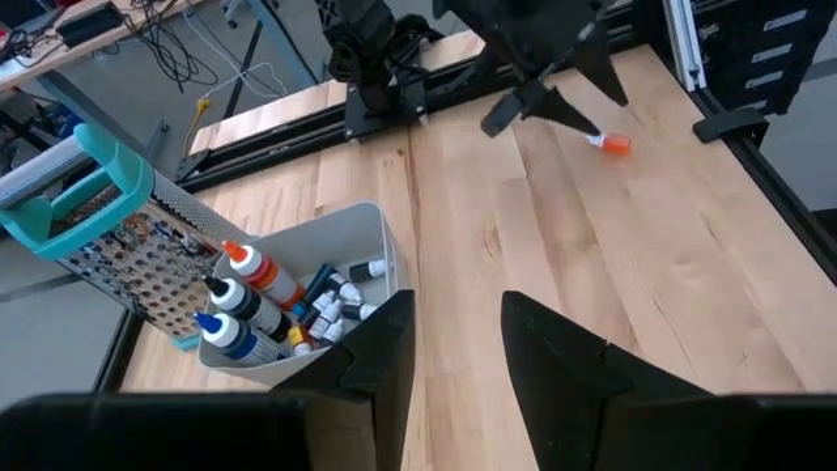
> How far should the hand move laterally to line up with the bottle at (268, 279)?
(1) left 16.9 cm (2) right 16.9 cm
1
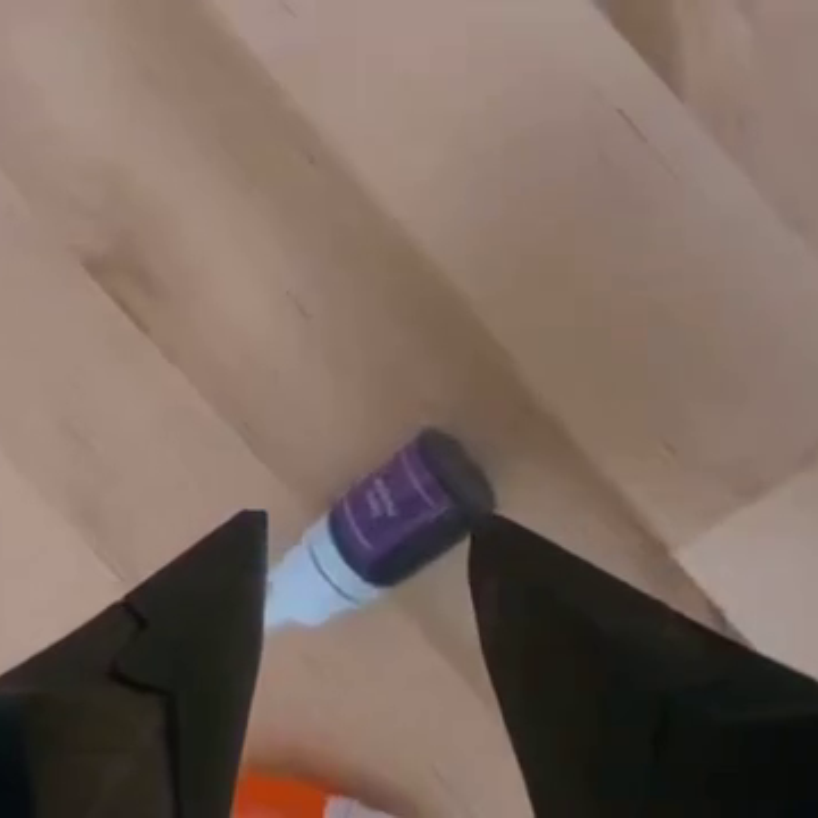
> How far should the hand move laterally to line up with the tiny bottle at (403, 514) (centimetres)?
Right 0.4 cm.
